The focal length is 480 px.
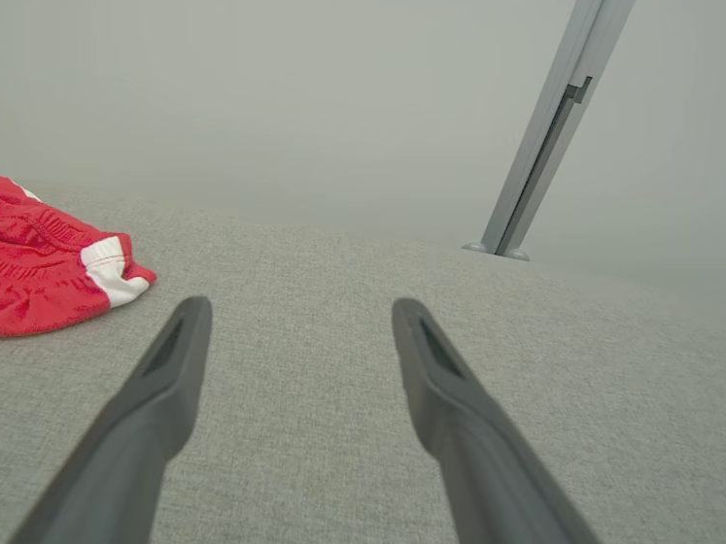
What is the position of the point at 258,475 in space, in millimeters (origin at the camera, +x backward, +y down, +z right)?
(-203, 90, -46)

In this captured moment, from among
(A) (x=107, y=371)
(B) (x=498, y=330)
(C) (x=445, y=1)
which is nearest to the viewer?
(A) (x=107, y=371)

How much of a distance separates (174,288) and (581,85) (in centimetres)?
60.0

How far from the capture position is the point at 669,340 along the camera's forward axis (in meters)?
0.377

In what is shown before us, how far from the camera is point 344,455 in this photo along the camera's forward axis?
22.2cm

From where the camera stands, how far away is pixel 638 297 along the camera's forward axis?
17.36 inches

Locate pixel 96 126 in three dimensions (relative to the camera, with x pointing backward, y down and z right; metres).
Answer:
(-0.677, -0.221, -0.402)

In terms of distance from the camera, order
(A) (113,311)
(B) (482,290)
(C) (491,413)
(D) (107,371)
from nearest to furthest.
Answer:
(C) (491,413), (D) (107,371), (A) (113,311), (B) (482,290)

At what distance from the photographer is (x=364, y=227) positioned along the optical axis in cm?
75.5

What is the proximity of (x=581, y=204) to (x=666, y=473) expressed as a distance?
55.1 cm

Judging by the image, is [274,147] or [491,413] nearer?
[491,413]

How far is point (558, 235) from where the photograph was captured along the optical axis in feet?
2.518

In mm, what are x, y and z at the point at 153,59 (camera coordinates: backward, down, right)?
(-630, -296, -291)

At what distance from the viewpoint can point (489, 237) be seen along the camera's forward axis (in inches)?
30.17

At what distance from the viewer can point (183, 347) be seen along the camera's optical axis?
81mm

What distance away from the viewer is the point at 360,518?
0.198 metres

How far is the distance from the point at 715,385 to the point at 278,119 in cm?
57.3

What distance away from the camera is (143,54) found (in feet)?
2.054

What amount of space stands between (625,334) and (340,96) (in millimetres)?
464

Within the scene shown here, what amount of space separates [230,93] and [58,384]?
1.749 feet

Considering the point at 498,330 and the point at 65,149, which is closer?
the point at 498,330

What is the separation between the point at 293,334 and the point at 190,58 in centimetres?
51.5

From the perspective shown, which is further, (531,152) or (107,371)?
(531,152)
